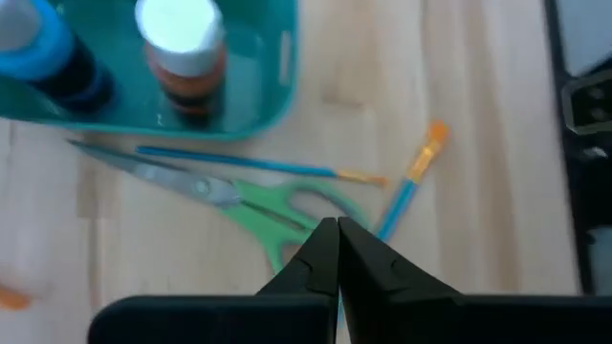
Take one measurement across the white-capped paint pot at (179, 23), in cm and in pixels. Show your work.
Real size ≈ 2.7 cm
Edges: (144, 38), (223, 38)
Size in pixels = 223 - 144 = 79 px
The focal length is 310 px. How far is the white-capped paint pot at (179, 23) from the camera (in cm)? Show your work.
Depth = focal length · real size / size in pixels = 310 · 2.7 / 79 = 10.6 cm
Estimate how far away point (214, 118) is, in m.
0.20
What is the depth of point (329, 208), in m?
0.22
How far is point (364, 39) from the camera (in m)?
0.24
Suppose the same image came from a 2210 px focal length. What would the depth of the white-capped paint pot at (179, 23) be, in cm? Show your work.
Depth = focal length · real size / size in pixels = 2210 · 2.7 / 79 = 75.5 cm
